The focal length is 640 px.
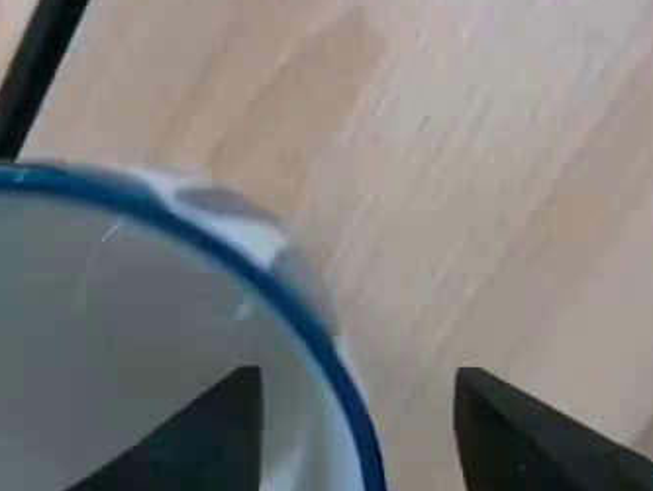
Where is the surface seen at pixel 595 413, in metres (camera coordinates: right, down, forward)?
(0.080, 0.050, 0.187)

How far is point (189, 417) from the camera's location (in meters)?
0.08

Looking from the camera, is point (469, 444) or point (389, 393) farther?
point (389, 393)

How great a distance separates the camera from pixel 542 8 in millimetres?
168

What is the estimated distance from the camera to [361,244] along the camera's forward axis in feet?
0.58

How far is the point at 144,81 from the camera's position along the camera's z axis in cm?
16.8

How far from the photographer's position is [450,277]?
178 mm

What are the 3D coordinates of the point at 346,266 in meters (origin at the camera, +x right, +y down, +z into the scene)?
(0.005, 0.006, 0.176)

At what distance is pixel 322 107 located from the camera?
0.17 meters

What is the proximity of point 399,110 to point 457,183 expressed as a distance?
2.5cm

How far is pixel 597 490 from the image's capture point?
6.5 cm

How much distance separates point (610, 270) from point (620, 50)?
59 mm

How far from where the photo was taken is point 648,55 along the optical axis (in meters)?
0.17

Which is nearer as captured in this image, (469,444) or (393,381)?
(469,444)

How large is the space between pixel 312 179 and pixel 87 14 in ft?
0.23

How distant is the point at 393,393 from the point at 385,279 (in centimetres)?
3.4

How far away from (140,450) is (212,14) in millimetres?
126

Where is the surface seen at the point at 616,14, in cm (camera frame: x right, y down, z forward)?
(7.5, -5.9, 17.0)

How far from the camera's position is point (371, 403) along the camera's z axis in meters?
0.18

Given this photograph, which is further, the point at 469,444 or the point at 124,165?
the point at 124,165

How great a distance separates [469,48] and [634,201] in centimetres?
6.2
